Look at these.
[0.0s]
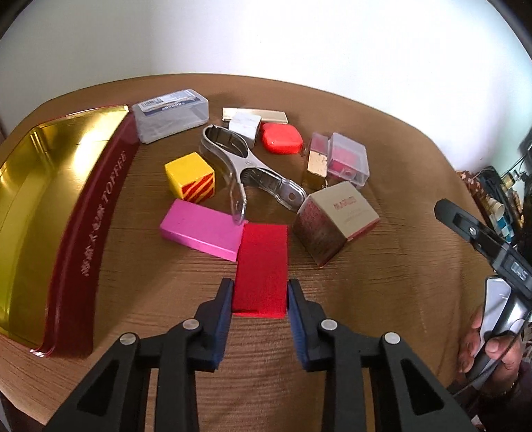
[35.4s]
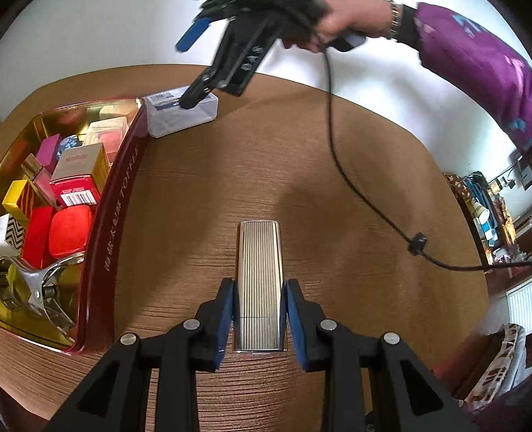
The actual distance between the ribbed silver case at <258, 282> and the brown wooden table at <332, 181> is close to 185 millimetres.
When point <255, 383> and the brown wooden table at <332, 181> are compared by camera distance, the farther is the brown wooden table at <332, 181>.
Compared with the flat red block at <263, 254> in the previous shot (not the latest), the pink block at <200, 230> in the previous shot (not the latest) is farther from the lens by 21 millimetres.
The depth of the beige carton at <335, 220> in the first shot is 128 millimetres.
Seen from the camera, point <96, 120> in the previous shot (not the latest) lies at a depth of 166 millimetres.
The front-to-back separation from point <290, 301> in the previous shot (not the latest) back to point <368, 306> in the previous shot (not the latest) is 48 millimetres.
